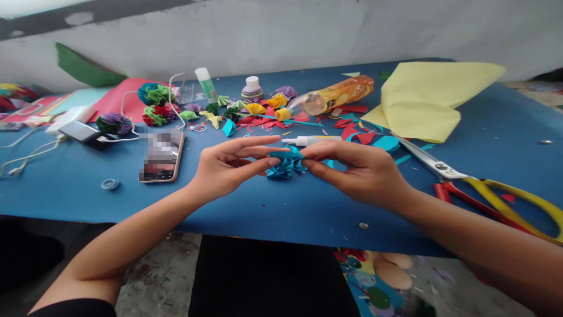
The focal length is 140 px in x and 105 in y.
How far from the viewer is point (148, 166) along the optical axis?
0.223m

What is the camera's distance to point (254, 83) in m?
0.357

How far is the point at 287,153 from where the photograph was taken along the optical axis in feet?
0.525

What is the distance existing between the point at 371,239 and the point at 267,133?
27.1 centimetres

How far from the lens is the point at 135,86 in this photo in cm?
36.8

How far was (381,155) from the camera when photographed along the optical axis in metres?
0.155

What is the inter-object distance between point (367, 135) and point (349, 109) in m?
0.098

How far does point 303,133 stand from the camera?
33.1 cm

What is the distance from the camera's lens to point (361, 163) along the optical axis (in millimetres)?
157

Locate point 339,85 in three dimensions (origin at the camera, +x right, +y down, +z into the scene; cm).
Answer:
(10.8, -19.0, 33.5)

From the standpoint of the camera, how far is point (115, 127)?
0.252 meters

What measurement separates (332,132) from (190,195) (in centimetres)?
30.7

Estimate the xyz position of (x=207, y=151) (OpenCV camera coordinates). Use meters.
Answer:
(-0.077, -0.010, 0.138)

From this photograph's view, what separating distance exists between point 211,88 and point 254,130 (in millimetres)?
180

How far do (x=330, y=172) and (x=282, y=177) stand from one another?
109 millimetres

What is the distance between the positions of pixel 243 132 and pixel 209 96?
0.170 metres

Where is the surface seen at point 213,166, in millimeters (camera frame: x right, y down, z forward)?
(-70, 11, 138)

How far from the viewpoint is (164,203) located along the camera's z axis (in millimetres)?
138
